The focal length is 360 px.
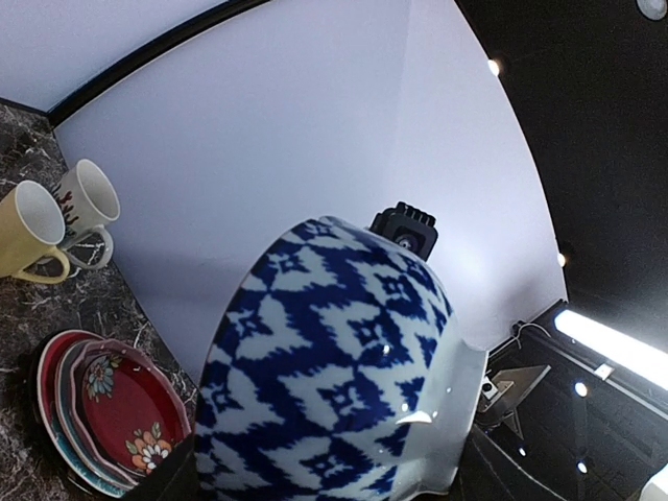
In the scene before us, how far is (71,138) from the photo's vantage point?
0.621m

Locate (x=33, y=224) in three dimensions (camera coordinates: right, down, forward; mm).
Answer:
(-327, -30, 309)

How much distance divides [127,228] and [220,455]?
730 mm

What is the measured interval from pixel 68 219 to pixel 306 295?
0.419 metres

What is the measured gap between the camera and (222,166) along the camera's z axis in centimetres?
68.9

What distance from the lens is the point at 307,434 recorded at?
6.7 centimetres

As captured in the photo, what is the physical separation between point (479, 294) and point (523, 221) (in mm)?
220

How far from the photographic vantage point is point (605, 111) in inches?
49.30

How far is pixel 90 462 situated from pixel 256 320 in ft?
1.119

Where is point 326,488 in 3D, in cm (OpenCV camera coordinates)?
(0.0, 5.3, 6.8)

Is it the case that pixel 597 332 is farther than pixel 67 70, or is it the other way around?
pixel 597 332

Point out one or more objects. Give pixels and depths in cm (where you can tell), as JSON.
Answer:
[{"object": "cream patterned mug", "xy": [89, 199]}, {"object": "yellow mug", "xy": [31, 235], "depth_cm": 27.2}]

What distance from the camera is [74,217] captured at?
0.358 m

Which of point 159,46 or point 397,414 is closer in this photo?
point 397,414

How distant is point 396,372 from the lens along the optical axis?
7.2cm

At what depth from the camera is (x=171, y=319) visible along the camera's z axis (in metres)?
0.722

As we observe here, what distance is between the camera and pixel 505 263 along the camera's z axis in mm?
825

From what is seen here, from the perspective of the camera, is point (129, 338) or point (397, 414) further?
point (129, 338)
